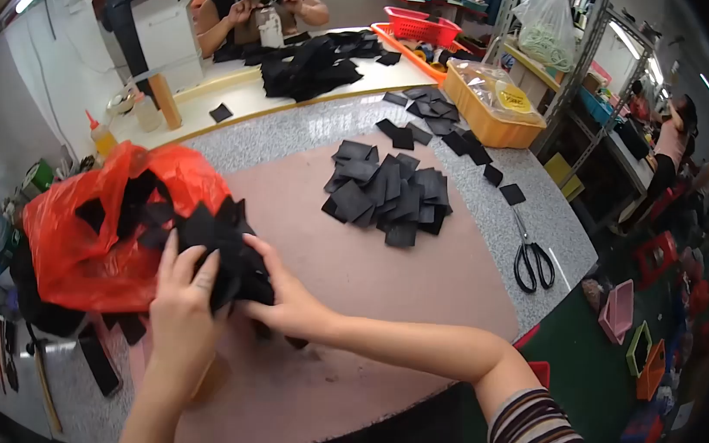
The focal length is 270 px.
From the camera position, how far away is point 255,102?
61.2 cm

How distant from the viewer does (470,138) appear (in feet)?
2.034

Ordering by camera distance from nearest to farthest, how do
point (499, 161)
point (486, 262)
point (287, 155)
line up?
point (486, 262) → point (287, 155) → point (499, 161)

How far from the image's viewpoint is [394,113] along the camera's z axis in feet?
2.110

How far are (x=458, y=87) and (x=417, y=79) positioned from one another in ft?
0.502

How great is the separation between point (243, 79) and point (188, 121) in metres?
0.203

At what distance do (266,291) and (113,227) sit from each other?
33.0 cm

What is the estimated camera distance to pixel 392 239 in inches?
17.69

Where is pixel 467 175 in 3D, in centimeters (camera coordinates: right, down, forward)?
(26.0, -10.5, 56.4)

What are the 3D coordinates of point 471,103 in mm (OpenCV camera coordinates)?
(313, -307, 602)

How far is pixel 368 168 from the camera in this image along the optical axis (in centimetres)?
48.7

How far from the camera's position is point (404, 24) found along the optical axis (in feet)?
2.668

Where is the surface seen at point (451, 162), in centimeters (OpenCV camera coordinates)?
(22.7, -13.7, 57.9)

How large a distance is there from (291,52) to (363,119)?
389 mm

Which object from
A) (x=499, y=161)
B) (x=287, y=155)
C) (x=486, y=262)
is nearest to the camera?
(x=486, y=262)

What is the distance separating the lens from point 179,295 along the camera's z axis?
204 millimetres

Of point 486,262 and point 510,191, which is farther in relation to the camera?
point 510,191

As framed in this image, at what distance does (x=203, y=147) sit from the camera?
1.786 feet

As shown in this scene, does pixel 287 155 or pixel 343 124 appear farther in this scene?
pixel 343 124

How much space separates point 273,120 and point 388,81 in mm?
360

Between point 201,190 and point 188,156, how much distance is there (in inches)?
3.57

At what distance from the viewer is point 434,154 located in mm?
581
